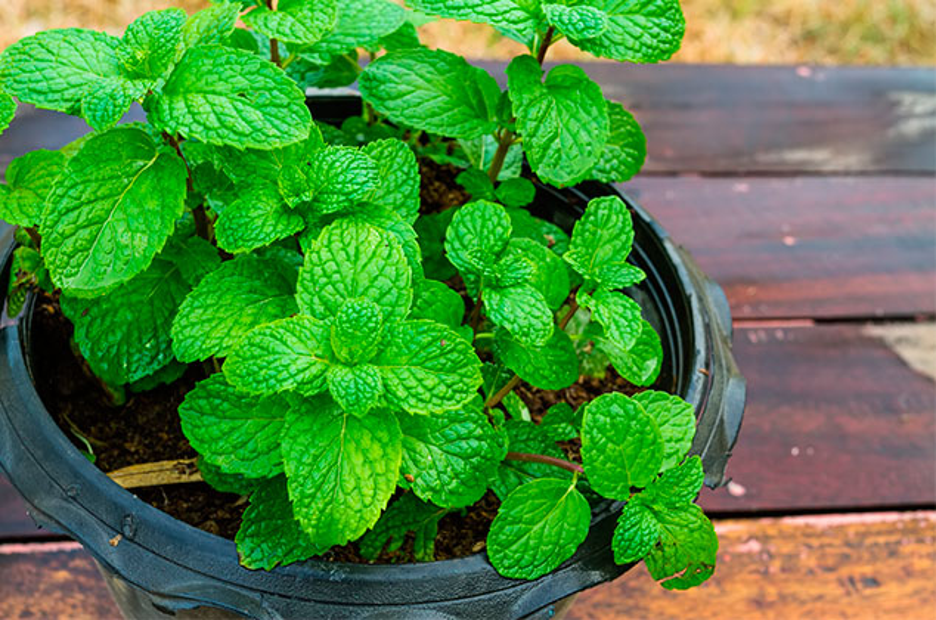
Query: How wide is the mint leaf @ (112, 210), so I know how far to open the claw? Tell me briefly.
Result: From the image, the width of the mint leaf @ (112, 210) is estimated at 0.036 m.
Query: I want to know how far the plant stem @ (545, 461) is from the camera. Tell me briefly.
Result: Measured from the camera, the plant stem @ (545, 461) is 0.457 m away.
